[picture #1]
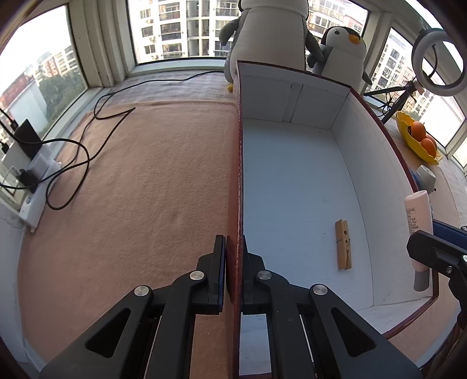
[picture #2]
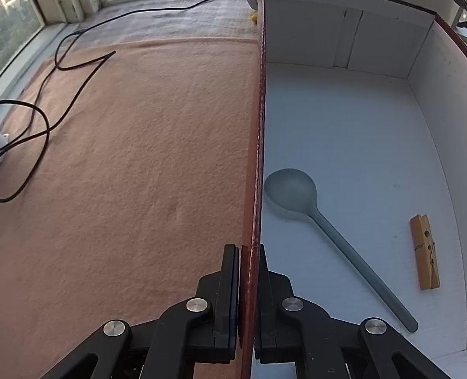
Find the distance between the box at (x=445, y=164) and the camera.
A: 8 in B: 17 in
A
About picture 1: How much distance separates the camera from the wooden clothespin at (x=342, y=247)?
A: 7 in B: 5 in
A
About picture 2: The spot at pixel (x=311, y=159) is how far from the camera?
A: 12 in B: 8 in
B
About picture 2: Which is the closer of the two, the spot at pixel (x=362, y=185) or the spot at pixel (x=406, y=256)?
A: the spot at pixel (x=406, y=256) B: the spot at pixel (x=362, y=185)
A
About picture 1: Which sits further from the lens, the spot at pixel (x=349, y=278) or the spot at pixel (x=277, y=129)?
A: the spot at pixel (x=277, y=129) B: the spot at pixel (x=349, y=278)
A
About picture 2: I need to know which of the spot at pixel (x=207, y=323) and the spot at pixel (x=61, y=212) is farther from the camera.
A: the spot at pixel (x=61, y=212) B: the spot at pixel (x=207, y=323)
A
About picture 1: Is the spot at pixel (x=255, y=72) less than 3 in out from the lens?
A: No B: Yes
A
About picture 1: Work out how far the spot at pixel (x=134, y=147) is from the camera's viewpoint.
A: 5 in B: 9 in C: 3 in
B
